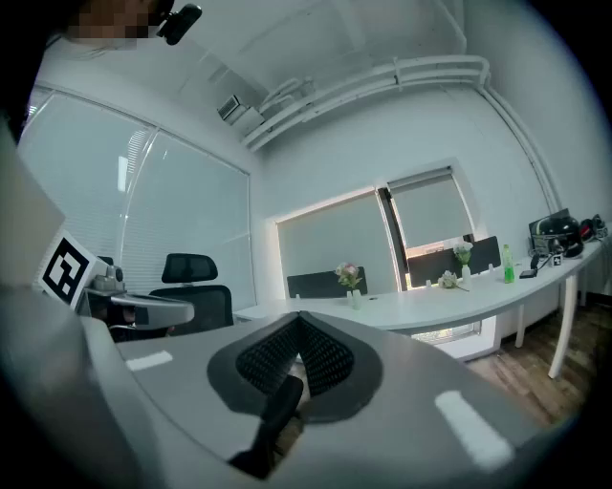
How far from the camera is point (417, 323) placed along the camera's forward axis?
461 mm

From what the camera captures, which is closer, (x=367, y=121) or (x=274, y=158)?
(x=367, y=121)

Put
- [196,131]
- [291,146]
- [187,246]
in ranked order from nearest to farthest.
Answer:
[187,246] → [196,131] → [291,146]

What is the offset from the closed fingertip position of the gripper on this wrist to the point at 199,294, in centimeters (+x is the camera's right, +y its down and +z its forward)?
(-64.0, 26.9, 63.4)

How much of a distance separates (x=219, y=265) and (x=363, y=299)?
124.8 cm

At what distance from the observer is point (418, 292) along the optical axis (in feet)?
2.689

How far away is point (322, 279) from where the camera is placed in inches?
51.36

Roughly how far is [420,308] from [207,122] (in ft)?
8.399

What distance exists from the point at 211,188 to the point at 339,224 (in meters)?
1.350

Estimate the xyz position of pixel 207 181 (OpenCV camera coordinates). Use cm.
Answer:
(-96.7, -59.8, 120.4)

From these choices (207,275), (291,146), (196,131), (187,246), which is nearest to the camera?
(207,275)

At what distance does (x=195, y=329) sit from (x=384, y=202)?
1.835 m

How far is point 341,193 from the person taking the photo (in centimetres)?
137.9

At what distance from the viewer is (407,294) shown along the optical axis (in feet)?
2.795

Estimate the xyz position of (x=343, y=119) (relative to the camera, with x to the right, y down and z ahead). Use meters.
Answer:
(0.470, -1.484, 1.403)

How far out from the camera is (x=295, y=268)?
166.4 centimetres

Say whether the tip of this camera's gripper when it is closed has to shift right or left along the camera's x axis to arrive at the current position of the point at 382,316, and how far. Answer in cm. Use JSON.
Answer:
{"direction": "right", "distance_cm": 39.7}

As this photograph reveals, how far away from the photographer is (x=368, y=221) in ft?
4.311

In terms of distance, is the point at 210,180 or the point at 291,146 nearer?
the point at 210,180

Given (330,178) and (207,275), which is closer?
(207,275)

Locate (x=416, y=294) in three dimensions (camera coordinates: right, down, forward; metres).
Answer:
(0.744, 0.350, 0.790)

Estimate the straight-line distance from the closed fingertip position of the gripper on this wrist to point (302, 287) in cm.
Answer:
135.5

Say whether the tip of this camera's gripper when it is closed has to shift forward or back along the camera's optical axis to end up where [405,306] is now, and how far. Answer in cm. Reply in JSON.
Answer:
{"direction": "forward", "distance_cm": 55.9}

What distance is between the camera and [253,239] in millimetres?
1553

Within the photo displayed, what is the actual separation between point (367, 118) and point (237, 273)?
2174mm

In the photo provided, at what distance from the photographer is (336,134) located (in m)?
1.435

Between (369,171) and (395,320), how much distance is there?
1244 millimetres
